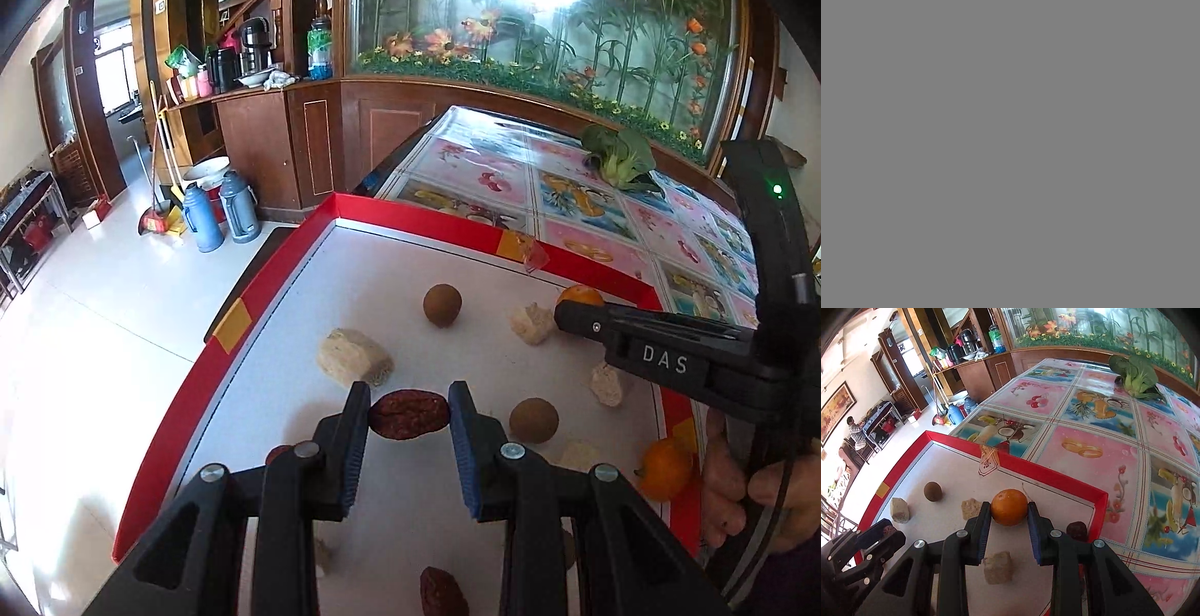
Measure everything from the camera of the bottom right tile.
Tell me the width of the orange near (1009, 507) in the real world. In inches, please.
1.1 in.
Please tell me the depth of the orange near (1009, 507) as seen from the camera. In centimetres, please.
10.7 cm.
